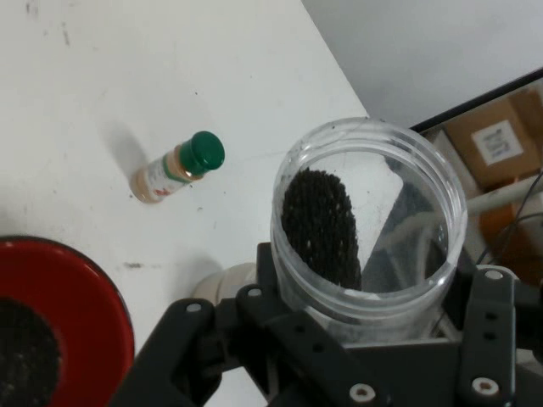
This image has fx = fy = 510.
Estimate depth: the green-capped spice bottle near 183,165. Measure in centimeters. 45.0 cm.
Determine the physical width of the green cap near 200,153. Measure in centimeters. 4.0 cm.
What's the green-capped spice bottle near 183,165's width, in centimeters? 3.3 cm.
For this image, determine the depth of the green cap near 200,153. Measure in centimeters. 43.8 cm.
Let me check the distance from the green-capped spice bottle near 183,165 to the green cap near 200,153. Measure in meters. 0.023 m.
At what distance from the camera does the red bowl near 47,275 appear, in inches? 14.7 in.
